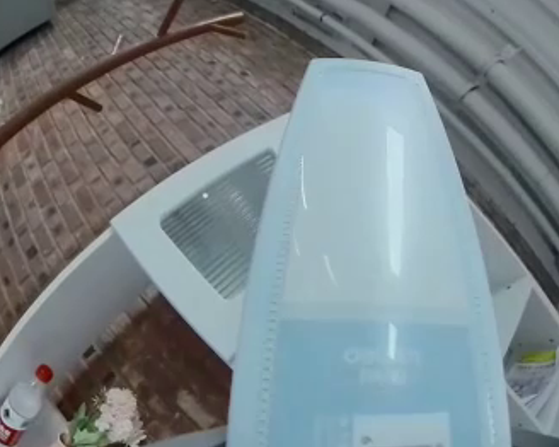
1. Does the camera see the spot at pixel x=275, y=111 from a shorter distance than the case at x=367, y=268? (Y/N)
N.
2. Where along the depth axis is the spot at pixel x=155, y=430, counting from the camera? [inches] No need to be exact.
Maybe 20 in.
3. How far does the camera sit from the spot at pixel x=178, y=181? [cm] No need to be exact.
46 cm, roughly.
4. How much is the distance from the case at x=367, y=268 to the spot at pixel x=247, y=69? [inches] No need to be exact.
Estimated: 51 in.
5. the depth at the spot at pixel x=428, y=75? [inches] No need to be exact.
It's about 40 in away.
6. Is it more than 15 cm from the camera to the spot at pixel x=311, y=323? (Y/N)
N.
